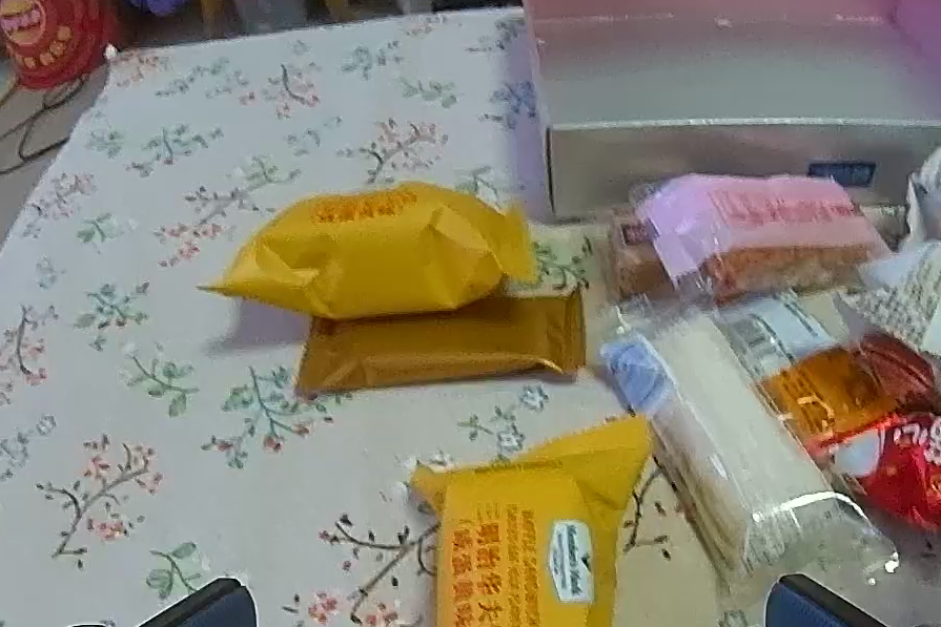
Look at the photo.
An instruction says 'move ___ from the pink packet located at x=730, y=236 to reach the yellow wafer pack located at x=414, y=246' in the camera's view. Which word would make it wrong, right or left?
right
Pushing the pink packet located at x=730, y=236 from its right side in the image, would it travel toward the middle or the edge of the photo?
the middle
